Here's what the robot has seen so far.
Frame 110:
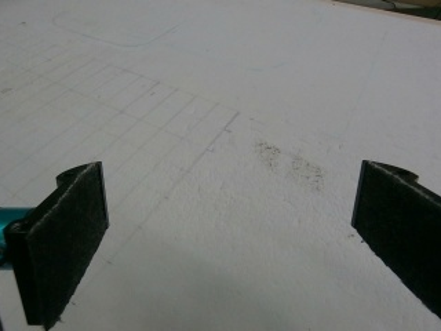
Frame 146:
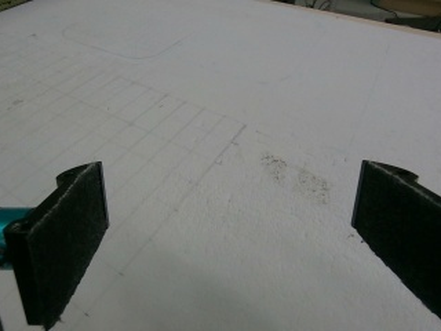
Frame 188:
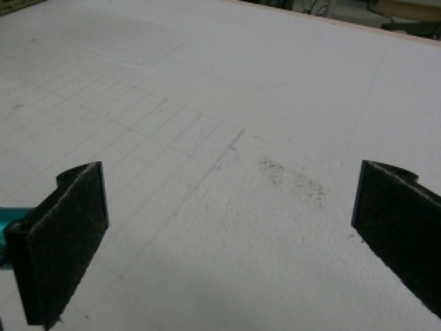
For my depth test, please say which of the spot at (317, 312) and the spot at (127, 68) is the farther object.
the spot at (127, 68)
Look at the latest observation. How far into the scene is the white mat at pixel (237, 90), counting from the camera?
approx. 28.3 cm
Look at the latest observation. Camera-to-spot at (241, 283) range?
approx. 15.6 cm
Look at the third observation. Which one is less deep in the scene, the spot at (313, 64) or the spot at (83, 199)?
the spot at (83, 199)
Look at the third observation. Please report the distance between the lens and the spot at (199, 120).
approx. 24.9 cm
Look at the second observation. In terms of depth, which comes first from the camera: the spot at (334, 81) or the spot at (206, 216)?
the spot at (206, 216)
